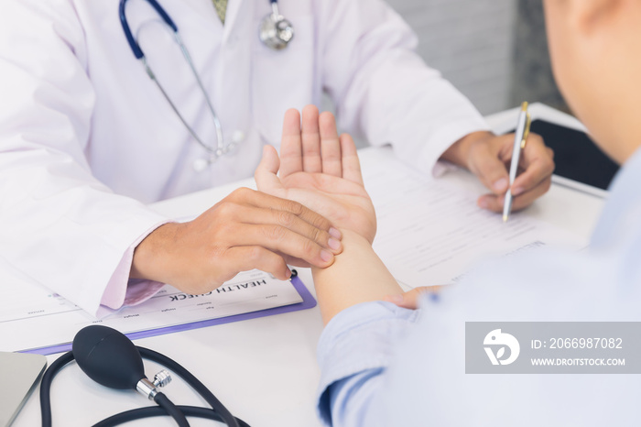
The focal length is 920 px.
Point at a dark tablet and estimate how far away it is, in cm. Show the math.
Location: (576, 155)
Edges: (533, 120), (611, 181)
Size in the image = √((611 − 533)² + (181 − 120)²) = 99 px
Actual size ≈ 11.1 cm
Depth = focal length × actual size / size in the image = 920 × 11.1 / 99 = 103.2 cm
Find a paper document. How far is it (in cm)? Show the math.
Location: (441, 225)
Edges: (374, 203), (584, 246)
Size in the image = √((584 − 374)² + (246 − 203)²) = 214 px
Actual size ≈ 20.4 cm
Depth = focal length × actual size / size in the image = 920 × 20.4 / 214 = 87.7 cm
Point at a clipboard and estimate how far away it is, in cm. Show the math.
Location: (204, 322)
Edges: (26, 353), (311, 298)
Size in the image = √((311 − 26)² + (353 − 298)²) = 290 px
Actual size ≈ 24.2 cm
Depth = focal length × actual size / size in the image = 920 × 24.2 / 290 = 76.8 cm
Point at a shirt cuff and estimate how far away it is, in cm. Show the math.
Location: (126, 285)
Edges: (103, 316), (162, 221)
Size in the image = √((162 − 103)² + (316 − 221)²) = 112 px
Actual size ≈ 9.4 cm
Depth = focal length × actual size / size in the image = 920 × 9.4 / 112 = 77.2 cm
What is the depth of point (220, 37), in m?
0.998
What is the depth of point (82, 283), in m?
0.766
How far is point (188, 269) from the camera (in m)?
0.748
